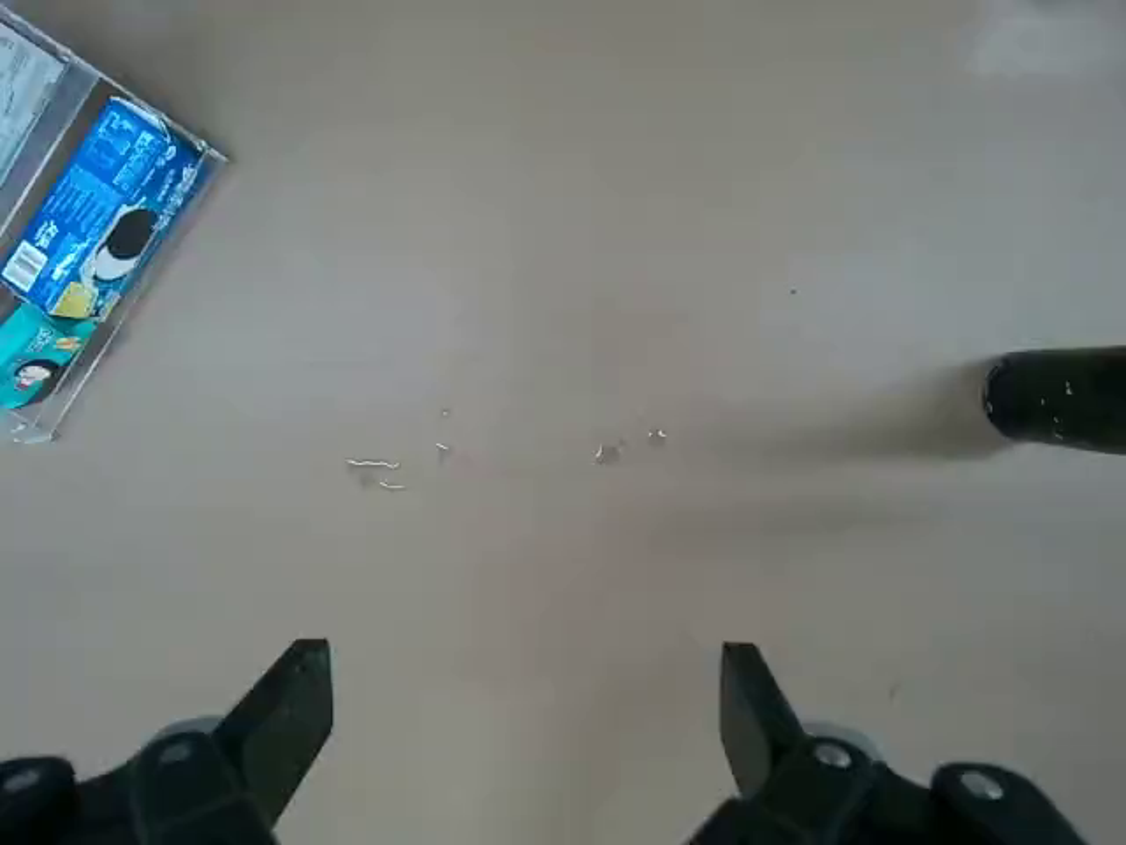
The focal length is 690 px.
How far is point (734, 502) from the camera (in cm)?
64.7
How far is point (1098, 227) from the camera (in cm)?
63.1
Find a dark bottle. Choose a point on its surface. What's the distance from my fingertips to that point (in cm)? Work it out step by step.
Where the fingertips would meet: pixel (529, 653), depth ≈ 15.6 cm
Dark bottle: pixel (1061, 396), depth ≈ 54.3 cm
Forward = object depth − fingertip depth = 54.3 − 15.6 = 38.7 cm
Right of the fingertips ≈ 40.6 cm
Down from the fingertips ≈ -7.9 cm
Straight-line distance = √(forward² + right² + down²) = √(38.7² + 40.6² + (-7.9)²) = 56.6 cm
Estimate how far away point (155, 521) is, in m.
0.638
